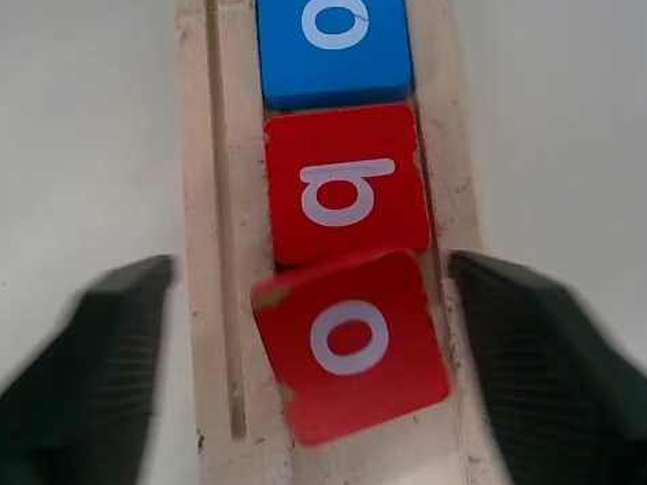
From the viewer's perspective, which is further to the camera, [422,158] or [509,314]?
[422,158]

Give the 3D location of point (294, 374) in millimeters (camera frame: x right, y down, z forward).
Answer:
(-5, 24, 99)

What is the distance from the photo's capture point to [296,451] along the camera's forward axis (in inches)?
4.26

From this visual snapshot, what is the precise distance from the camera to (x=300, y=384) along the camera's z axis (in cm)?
9.9

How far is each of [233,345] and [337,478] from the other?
3.3cm

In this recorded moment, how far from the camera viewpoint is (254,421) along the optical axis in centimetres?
10.7

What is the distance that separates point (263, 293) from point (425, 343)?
0.03 meters

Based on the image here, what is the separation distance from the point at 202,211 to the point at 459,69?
6.3 cm

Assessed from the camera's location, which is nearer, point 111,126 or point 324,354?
point 324,354

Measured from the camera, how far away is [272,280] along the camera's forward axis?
0.10 m

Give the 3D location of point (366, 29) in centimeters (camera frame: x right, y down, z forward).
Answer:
(0.9, -4.5, 11.4)

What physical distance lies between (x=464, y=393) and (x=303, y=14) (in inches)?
3.36

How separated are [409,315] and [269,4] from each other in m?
0.07

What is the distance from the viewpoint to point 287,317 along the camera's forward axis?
0.10 m

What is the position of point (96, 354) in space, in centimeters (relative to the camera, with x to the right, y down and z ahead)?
(-2.9, 1.4, 6.7)

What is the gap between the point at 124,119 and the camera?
0.14 m

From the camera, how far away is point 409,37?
0.382ft

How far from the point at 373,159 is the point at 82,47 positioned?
9.0cm

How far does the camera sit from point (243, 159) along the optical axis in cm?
11.4

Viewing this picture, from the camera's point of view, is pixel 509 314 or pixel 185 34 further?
pixel 185 34

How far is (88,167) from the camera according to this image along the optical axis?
0.14m
